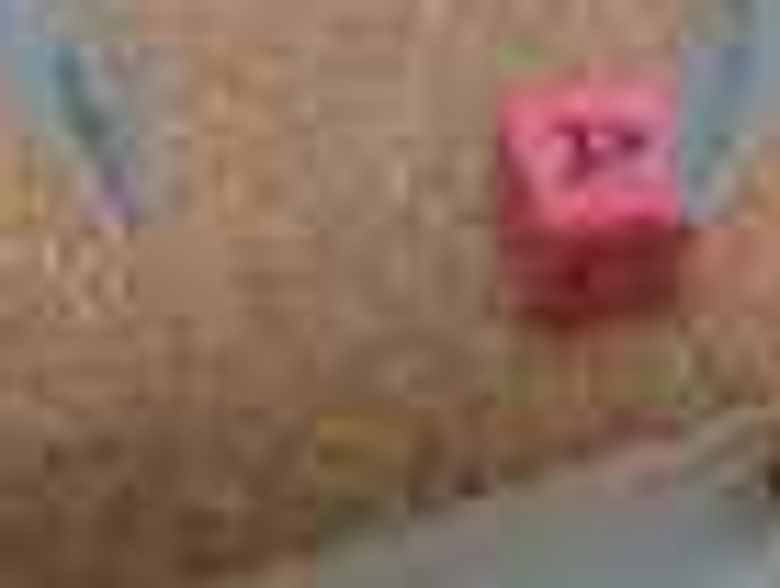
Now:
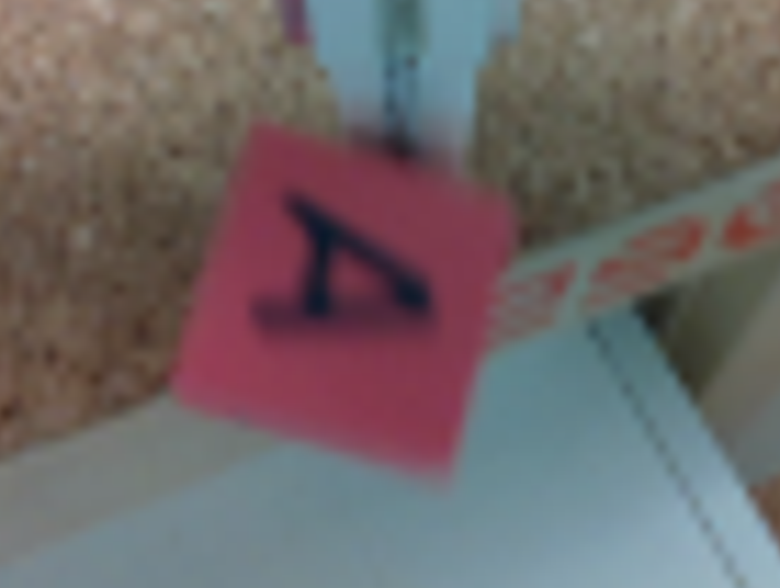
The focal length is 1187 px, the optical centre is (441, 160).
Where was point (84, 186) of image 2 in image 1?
[396, 339]
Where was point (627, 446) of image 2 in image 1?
[757, 585]
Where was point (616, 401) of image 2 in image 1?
[747, 545]
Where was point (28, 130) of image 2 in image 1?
[354, 293]
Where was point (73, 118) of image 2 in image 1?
[385, 287]
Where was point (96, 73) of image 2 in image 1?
[399, 254]
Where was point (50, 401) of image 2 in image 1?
[383, 497]
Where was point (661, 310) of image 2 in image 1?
out of view
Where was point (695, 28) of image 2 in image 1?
out of view
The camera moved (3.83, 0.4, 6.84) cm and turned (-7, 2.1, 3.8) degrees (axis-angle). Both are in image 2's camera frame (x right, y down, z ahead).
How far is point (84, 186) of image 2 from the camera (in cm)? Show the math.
Same point in image 1: (396, 339)
Lens distortion: small
Corrected for the turn = (396, 339) rotated by (7, -2.1, -3.8) degrees = (360, 197)
Shift in x = 360 - 84 = 276 px
Pixels from centre = 360 - 441 = -81 px
Depth = (focal length * move right - pixels from centre * move ahead) / shift = (1187 * 3.83 - (-81) * 6.84) / 276 = (4546.21 - (-554.04)) / 276 = 5100.25 / 276 = 18.5 cm
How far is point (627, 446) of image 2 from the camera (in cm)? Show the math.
Same point in image 1: (757, 585)
Lens distortion: small
Corrected for the turn = (757, 585) rotated by (7, -2.1, -3.8) degrees = (723, 405)
Shift in x = 723 - 627 = 96 px
Pixels from centre = 723 - 441 = 282 px
Depth = (focal length * move right - pixels from centre * move ahead) / shift = (1187 * 3.83 - 282 * 6.84) / 96 = (4546.21 - 1928.88) / 96 = 2617.33 / 96 = 27.3 cm
